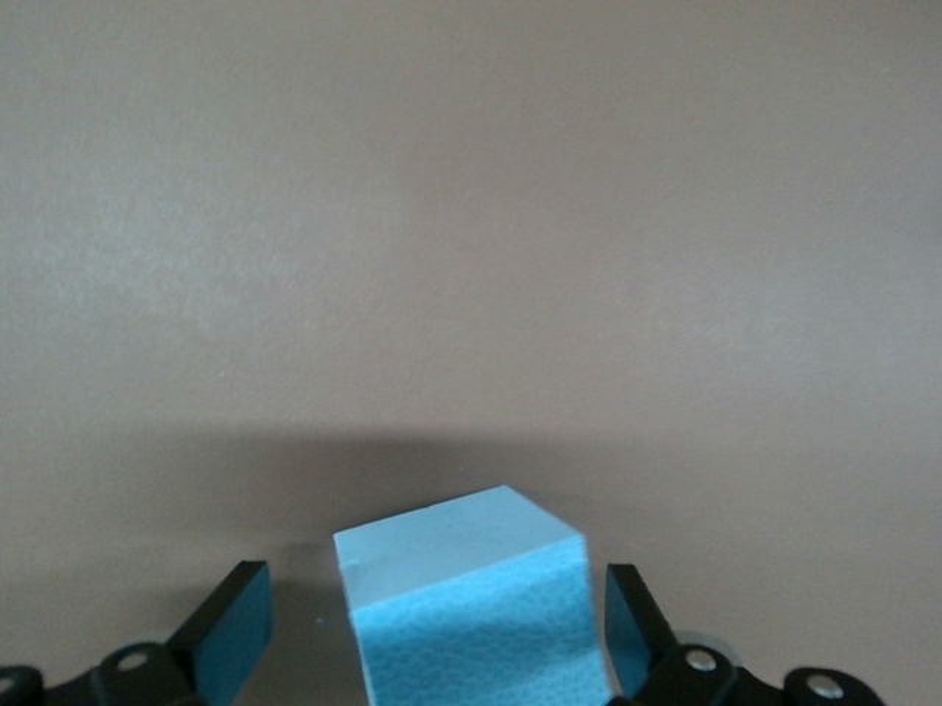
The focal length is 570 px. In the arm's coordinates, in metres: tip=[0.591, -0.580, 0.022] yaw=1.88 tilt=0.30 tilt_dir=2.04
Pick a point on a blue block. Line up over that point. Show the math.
Blue block: at (471, 589)
Spot straight below the gripper: (439, 574)
Gap right in the picture ≈ 0.000 m
Gap up in the picture ≈ 0.012 m, ignoring height (the point only appears below the landing spot because of the viewpoint)
Picture right, in the arm's axes = (cos(yaw), sin(yaw)) = (cos(1.88), sin(1.88)) = (-0.304, 0.953)
Picture up, in the arm's axes = (-sin(yaw), cos(yaw)) = (-0.953, -0.304)
Move = gap right × picture right + gap up × picture up = 0.000 × (-0.304, 0.953) + 0.012 × (-0.953, -0.304) = (-0.011, -0.004) m
New position = tip + move = (0.591, -0.580) + (-0.011, -0.004) = (0.580, -0.584) m
Length of the move = √((-0.011)² + (-0.004)²) = 0.012 m
Lined up already (within 0.02 m)? 0.012 < 0.02, so yes
